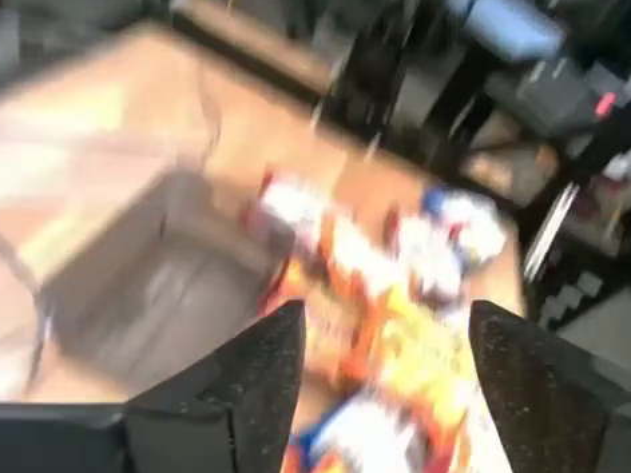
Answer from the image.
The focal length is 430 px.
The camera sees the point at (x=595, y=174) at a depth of 65.0 centimeters.
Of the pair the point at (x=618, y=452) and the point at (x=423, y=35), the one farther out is the point at (x=423, y=35).
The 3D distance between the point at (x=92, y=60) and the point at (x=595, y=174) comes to 73.4 centimeters.
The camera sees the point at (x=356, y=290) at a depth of 42.1 centimeters.
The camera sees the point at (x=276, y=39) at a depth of 73.8 centimeters.
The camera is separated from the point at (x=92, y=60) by 55.5 centimeters.
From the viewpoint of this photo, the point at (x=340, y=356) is 39.4 centimeters away.
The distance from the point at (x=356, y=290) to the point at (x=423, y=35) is 40.1 centimeters.
